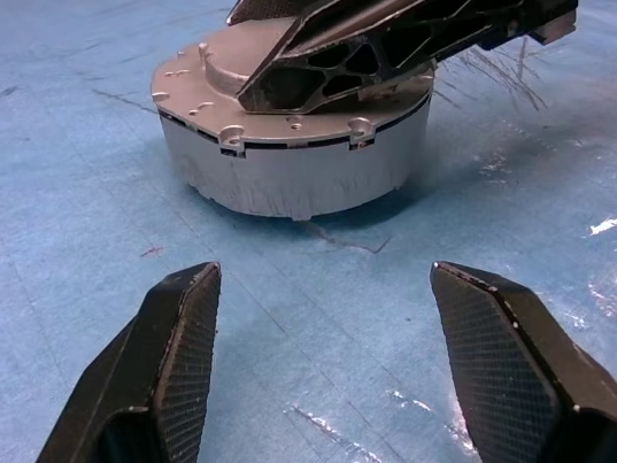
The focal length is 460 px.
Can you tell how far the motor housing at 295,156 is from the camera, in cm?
12.6 cm

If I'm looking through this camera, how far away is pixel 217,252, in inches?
5.7 in

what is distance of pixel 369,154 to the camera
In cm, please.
13.2 cm

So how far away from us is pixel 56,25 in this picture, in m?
0.296 m

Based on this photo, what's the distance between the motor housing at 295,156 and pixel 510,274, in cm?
7.3 cm

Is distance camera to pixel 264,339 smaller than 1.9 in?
no

